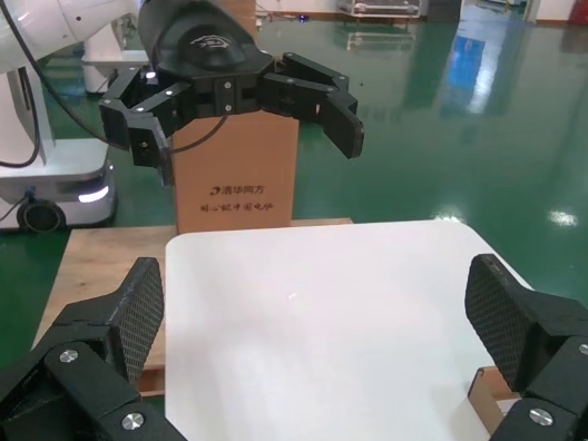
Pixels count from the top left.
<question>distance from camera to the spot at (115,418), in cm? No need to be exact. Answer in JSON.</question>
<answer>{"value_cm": 8}</answer>
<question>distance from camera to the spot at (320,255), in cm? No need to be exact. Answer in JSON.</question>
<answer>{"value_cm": 84}</answer>
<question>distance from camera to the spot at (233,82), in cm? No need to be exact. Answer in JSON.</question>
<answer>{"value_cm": 31}</answer>
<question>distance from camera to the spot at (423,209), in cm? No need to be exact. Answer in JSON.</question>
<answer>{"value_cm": 228}</answer>
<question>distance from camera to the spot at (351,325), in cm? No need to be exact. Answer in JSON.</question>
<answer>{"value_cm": 69}</answer>
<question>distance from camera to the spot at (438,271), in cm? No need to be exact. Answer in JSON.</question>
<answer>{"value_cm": 80}</answer>
